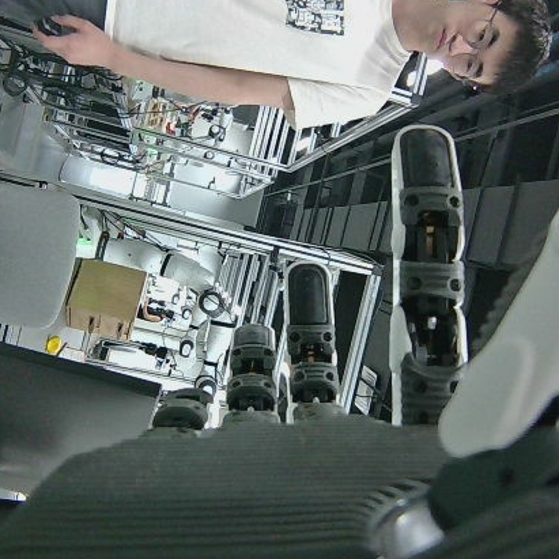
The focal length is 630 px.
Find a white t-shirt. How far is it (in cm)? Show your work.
Position in the image: (268, 2)
Edges: (106, 29), (393, 29)
Span in the image = 393 - 106 = 287 px
Real span ≈ 58.8 cm
Depth = focal length × real span / span in the image = 630 × 58.8 / 287 = 129.1 cm
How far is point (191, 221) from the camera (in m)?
2.080
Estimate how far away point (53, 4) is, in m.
1.236
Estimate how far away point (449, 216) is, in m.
0.173
